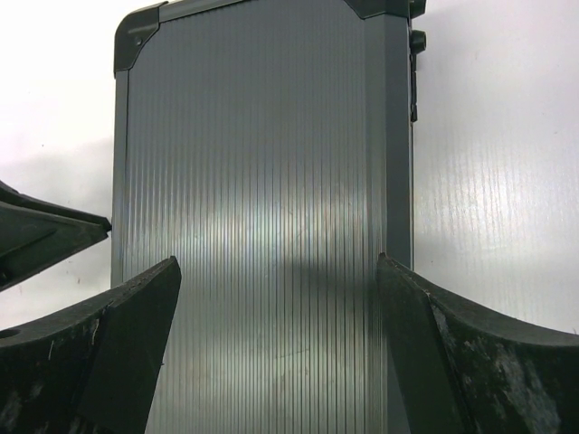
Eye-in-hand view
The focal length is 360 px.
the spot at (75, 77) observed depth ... 41 cm
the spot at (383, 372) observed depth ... 18 cm
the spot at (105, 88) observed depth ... 39 cm
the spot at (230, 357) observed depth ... 21 cm
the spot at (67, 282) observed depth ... 40 cm
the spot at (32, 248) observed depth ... 27 cm
